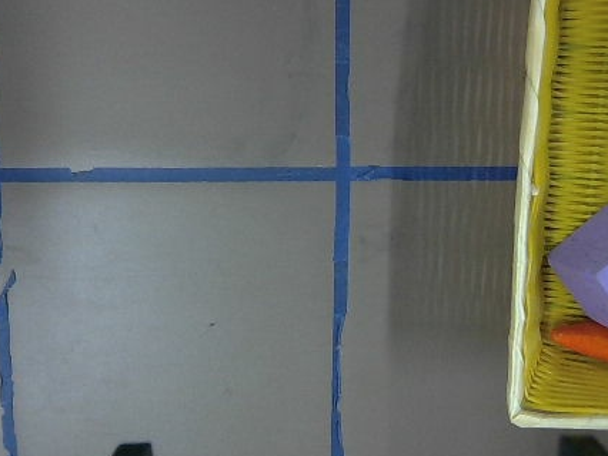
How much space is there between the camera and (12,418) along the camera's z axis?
49.1 cm

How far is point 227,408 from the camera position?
0.490m

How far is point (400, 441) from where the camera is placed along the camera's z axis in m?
0.495

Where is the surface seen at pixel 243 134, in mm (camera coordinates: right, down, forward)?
(-42, -65, 457)

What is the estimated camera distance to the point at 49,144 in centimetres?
45.8

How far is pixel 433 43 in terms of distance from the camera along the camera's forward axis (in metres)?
0.448

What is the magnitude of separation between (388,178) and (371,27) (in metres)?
0.103

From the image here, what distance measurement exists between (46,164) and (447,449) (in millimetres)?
357

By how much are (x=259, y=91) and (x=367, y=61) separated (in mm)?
77

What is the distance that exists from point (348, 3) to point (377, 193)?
0.427ft

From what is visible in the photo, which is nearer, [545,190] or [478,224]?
[545,190]

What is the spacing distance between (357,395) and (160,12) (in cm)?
30.5

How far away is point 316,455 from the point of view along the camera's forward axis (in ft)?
1.630

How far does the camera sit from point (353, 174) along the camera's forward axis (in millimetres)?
462

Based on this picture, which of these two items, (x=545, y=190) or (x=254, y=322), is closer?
(x=545, y=190)

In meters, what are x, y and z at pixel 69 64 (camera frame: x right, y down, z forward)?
(-0.160, -0.112, 0.449)

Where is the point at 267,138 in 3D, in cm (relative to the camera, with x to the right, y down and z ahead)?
(-2.5, -6.2, 45.8)

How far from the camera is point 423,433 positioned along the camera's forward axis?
49.4 cm

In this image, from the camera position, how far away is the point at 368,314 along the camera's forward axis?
0.479 meters

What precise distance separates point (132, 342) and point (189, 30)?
0.225m

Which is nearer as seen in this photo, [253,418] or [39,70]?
[39,70]
